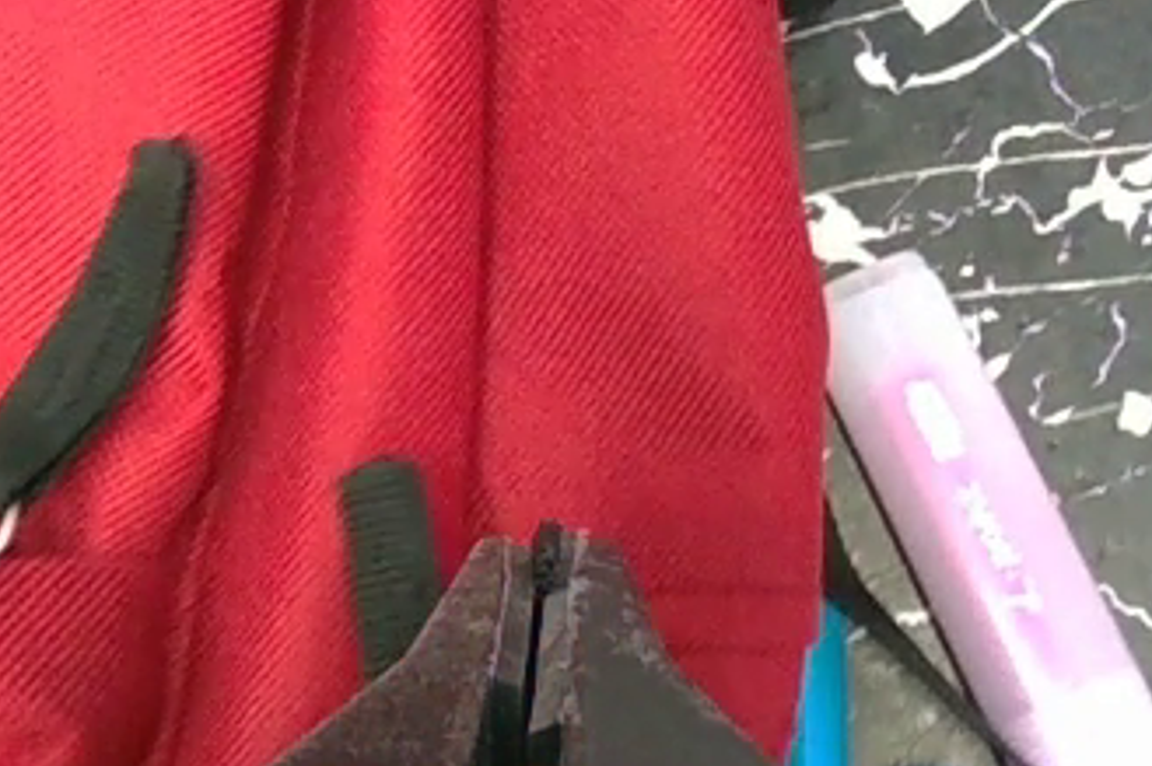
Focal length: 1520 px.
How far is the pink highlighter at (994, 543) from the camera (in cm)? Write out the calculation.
True size ≈ 2.4 cm
Edge pixels: (918, 582), (1059, 512)
Apparent size = √((1059 − 918)² + (582 − 512)²) = 157 px
Depth = focal length × true size ÷ apparent size = 1520 × 2.4 ÷ 157 = 23.2 cm
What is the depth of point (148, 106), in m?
0.18
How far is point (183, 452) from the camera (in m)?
0.17
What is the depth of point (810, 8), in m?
0.26
